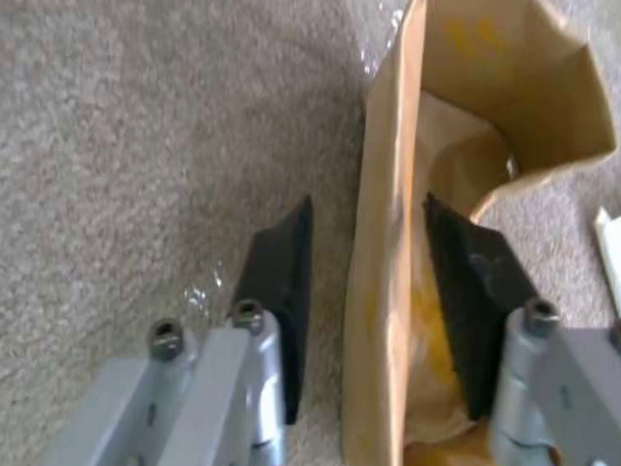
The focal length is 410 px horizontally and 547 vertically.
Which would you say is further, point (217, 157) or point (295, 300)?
point (217, 157)

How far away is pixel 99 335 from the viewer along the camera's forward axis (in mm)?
124

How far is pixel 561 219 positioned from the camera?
0.224 meters

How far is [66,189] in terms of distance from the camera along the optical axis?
0.120 metres

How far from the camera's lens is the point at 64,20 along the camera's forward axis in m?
0.109

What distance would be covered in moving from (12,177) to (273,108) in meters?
0.075

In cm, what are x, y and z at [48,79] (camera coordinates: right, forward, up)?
(-6.7, 10.7, 3.0)

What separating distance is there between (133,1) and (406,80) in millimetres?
83

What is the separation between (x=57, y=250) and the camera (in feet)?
0.391

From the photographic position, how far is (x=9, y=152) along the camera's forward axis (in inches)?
4.13

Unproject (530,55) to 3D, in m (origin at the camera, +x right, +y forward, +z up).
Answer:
(0.082, 0.143, 0.049)

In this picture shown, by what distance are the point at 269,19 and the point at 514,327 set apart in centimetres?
10.6

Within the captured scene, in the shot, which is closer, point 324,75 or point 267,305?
point 267,305

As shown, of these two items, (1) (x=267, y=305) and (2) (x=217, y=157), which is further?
(2) (x=217, y=157)

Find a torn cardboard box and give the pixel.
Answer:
(456, 203)

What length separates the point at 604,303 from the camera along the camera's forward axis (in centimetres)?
24.1

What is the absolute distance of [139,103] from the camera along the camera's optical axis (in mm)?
122
